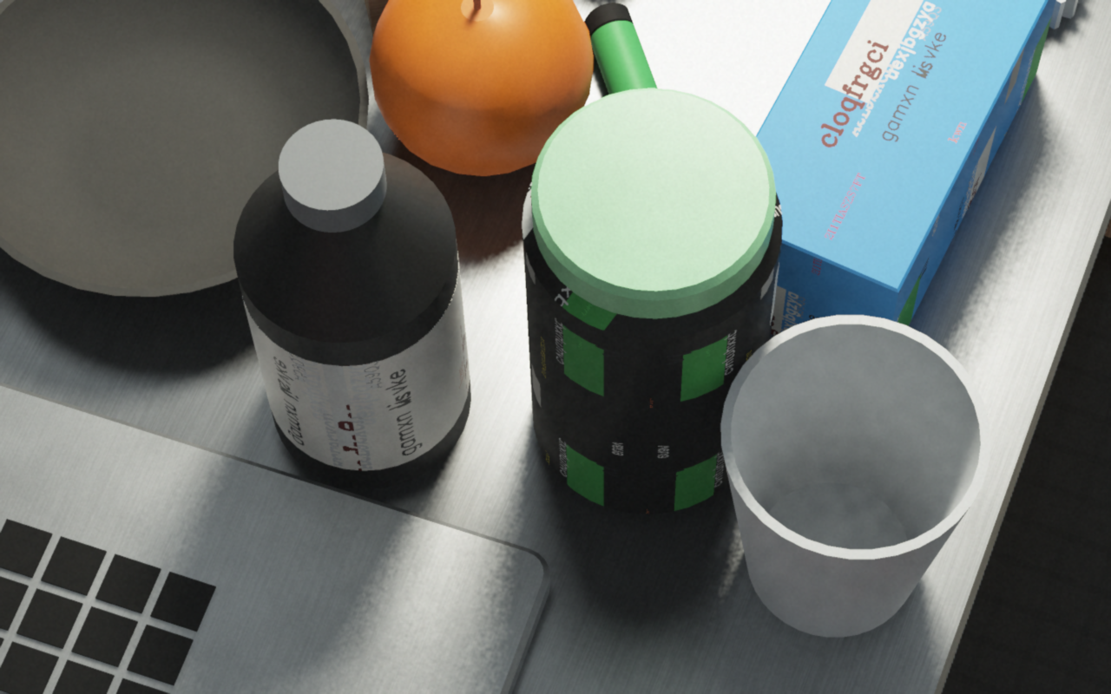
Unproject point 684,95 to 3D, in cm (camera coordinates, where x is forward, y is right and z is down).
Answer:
(79.3, 3.7, -7.3)

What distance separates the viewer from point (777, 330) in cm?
92.3

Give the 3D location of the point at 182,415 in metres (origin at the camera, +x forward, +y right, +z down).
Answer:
(0.918, -0.125, 0.023)

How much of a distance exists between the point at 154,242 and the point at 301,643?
0.16 m

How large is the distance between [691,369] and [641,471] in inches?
2.76

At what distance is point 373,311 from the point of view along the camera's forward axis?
2.643ft

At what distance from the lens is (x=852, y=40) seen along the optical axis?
2.962 feet

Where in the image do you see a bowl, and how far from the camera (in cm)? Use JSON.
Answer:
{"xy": [156, 129], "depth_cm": 96.3}

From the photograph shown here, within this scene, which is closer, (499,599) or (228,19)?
(499,599)

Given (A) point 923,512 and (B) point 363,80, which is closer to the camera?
(A) point 923,512

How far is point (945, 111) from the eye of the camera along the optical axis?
89.0cm

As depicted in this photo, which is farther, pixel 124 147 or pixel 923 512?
pixel 124 147

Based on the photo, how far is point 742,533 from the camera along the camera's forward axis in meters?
0.84

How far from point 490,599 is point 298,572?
63 millimetres

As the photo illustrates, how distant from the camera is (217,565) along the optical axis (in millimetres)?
880

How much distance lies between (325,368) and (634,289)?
11.1cm

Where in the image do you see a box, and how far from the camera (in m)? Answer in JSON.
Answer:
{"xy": [890, 145], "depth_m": 0.885}

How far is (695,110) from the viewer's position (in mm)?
791

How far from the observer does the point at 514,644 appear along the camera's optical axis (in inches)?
34.11
